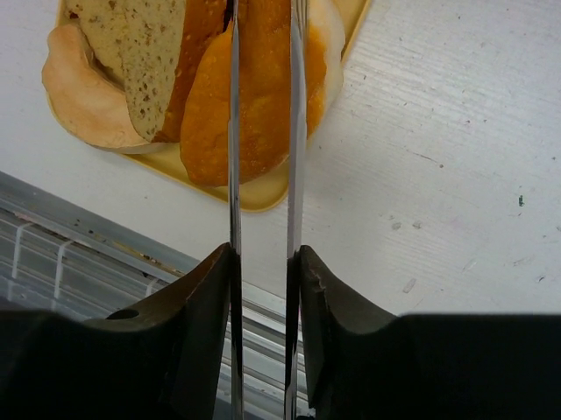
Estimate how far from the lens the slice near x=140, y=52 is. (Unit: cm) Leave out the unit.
20.5
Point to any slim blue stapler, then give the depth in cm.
slim blue stapler not visible
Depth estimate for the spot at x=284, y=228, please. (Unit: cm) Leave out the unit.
28.9
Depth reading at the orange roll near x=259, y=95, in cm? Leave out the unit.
17.3
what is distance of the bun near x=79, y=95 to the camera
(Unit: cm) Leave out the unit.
24.6
